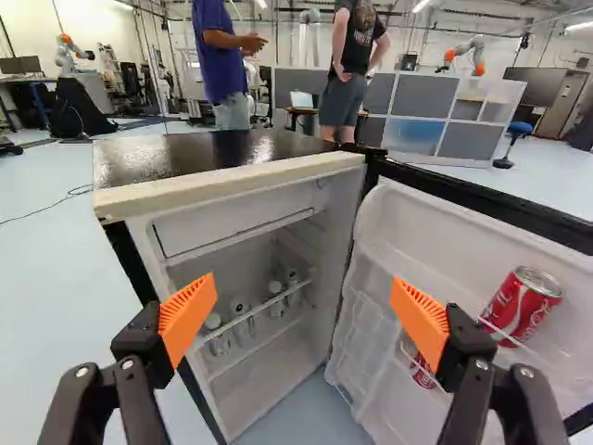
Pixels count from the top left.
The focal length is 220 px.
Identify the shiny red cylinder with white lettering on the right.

It is a can of Coca-Cola.

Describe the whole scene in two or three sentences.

A small white fridge with a dark top stands open in a bright lab, with silver cans on a shelf inside and red cans in its door. Two orange-tipped gripper fingers reach in from the bottom of the view. Behind the fridge are two standing people, grey partition panels and some robot arms.

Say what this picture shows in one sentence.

A gripper with orange fingertips is in front of an open mini fridge holding drink cans, in a lab with two people standing in the background.

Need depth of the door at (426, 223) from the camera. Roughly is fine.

Approximately 39 cm.

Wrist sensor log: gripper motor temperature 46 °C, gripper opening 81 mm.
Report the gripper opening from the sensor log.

81 mm

